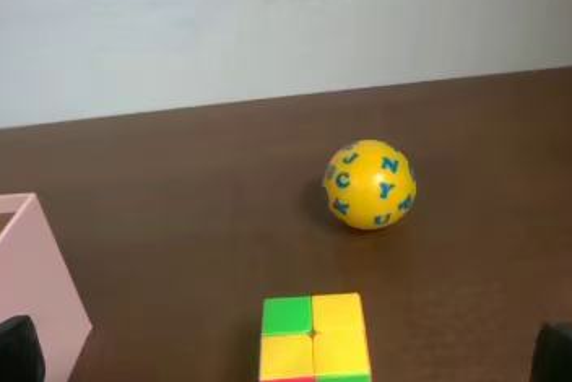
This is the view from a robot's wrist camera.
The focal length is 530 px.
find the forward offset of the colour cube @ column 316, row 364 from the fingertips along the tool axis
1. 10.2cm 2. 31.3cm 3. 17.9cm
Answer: 1
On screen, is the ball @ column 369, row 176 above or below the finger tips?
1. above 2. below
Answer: 1
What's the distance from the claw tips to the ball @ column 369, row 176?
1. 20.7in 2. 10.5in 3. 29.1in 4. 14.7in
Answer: 2
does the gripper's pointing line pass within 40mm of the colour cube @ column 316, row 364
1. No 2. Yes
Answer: 1
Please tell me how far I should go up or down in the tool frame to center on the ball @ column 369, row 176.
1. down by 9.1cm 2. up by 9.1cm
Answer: 1
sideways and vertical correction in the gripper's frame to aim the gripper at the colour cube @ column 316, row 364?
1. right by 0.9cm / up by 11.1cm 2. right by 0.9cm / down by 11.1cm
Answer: 2
